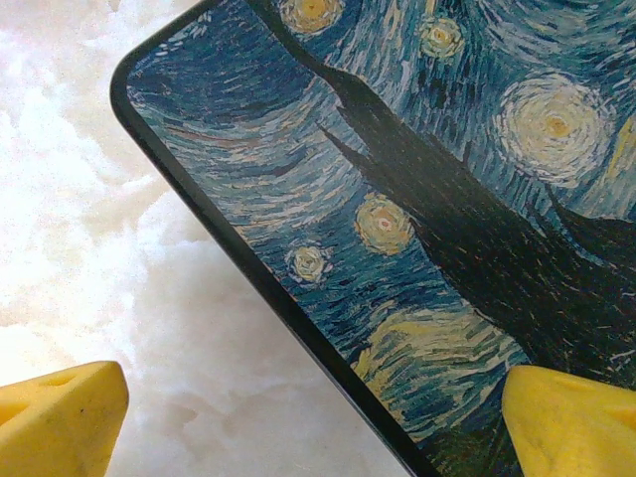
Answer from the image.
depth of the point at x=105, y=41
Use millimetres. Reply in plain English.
The estimated depth of the point at x=105, y=41 from the camera is 195 mm.
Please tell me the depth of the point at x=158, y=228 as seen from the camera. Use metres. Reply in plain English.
The point at x=158, y=228 sits 0.183 m from the camera.
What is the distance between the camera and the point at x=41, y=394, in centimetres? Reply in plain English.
In this image, the depth of the point at x=41, y=394 is roughly 7.4 cm.
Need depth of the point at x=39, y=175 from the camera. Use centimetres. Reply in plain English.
The point at x=39, y=175 is at a depth of 18.4 cm.
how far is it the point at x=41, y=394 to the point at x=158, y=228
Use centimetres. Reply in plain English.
The direct distance between the point at x=41, y=394 and the point at x=158, y=228 works out to 11.6 cm.
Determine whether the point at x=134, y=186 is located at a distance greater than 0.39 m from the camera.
Nope.
